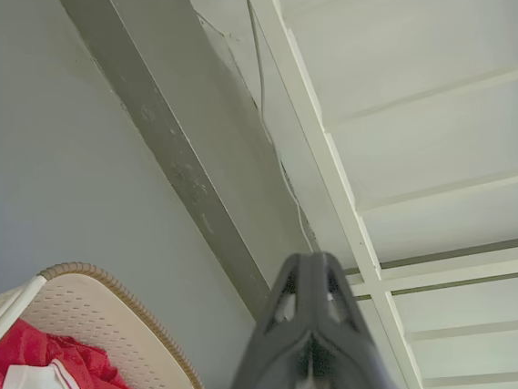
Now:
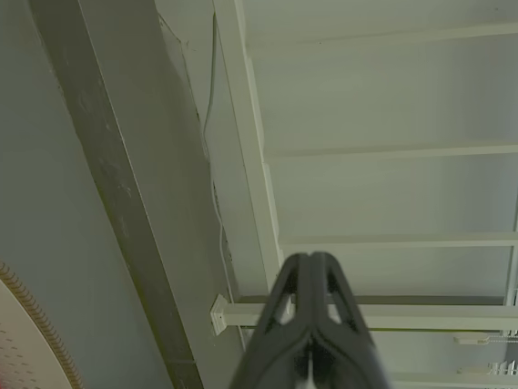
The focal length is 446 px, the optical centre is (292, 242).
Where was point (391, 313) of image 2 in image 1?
[489, 261]
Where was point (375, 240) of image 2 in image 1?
[456, 186]
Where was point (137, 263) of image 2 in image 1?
[225, 255]
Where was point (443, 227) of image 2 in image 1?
out of view
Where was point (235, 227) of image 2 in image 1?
[311, 204]
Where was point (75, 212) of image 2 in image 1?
[159, 217]
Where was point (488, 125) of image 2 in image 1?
out of view
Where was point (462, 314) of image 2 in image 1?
out of view
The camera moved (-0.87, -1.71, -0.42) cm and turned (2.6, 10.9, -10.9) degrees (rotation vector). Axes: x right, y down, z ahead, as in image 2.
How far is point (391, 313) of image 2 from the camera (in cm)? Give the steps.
Match in image 1: (489, 261)
Lens distortion: small
Without the rotation = (489, 261) rotated by (-2.6, -10.9, 10.9) degrees = (387, 307)
Parallax in y = 307 − 313 = -6 px, too small to triangulate
Depth by eye ≈ 99.0 cm
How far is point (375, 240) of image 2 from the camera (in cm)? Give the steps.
Match in image 1: (456, 186)
Lens distortion: small
Without the rotation = (456, 186) rotated by (-2.6, -10.9, 10.9) degrees = (370, 231)
Parallax in y = 231 − 240 = -9 px, too small to triangulate
Depth by eye ≈ 89.1 cm
